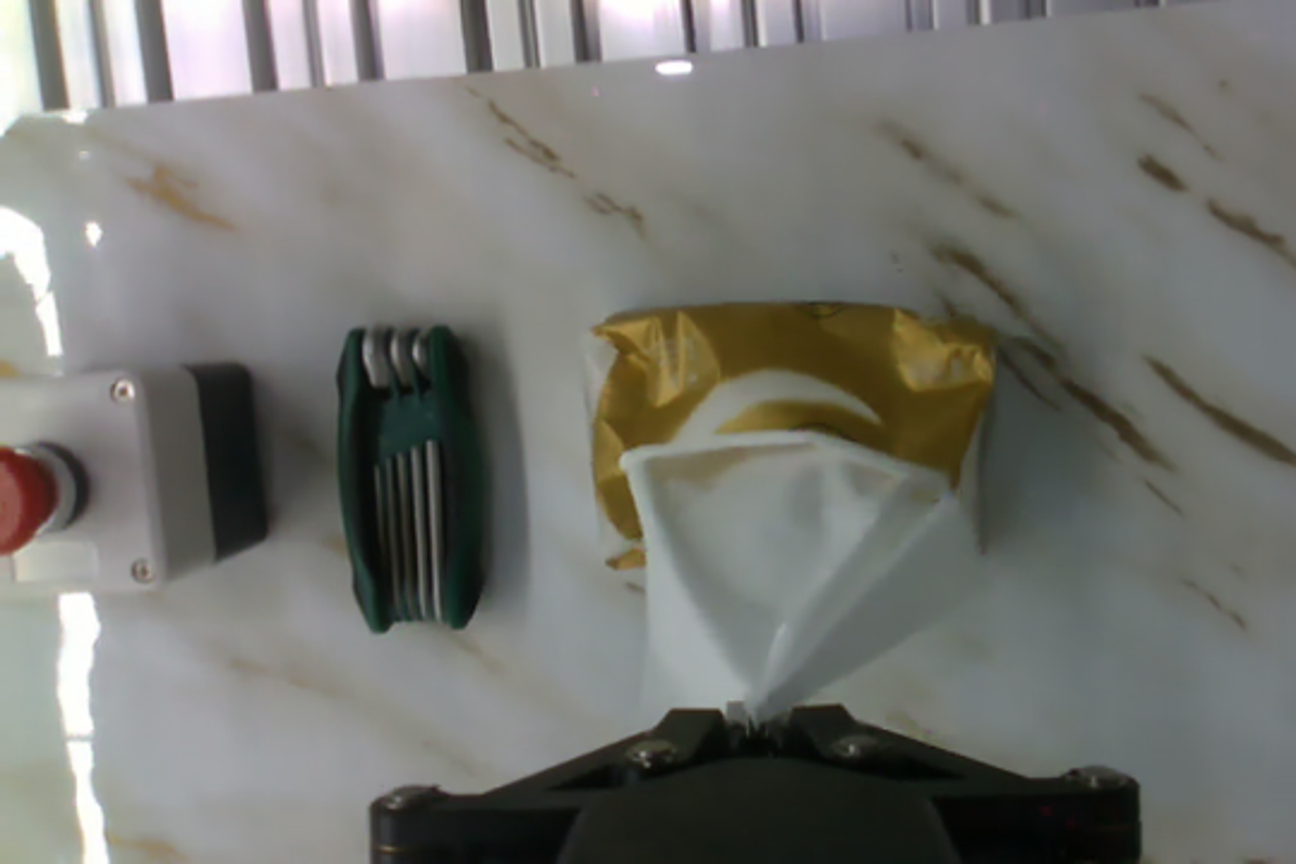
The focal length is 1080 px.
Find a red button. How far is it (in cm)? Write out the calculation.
Position in the image: (30, 495)
Opposite edges: (28, 459), (28, 541)
Size in pixels = 541 - 459 = 82 px
Physical size ≈ 2.4 cm
Distance = focal length * physical size / size in pixels = 1080 * 2.4 / 82 = 31.6 cm
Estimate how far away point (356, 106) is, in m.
0.394
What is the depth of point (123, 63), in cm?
39.7
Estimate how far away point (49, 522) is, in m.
0.326
